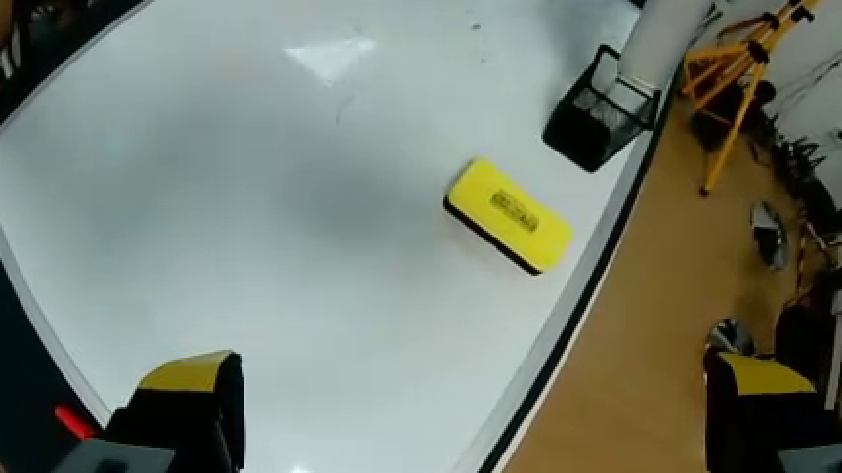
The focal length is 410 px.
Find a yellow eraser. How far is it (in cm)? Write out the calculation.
Location: (489, 202)
Edges: (460, 179), (560, 257)
Span in pixels = √((560 - 460)² + (257 - 179)²) = 127 px
Real span ≈ 10.9 cm
Depth = focal length × real span / span in pixels = 410 × 10.9 / 127 = 35.2 cm
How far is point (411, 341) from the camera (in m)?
0.300
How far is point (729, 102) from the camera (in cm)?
181.2
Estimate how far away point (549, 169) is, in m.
0.419
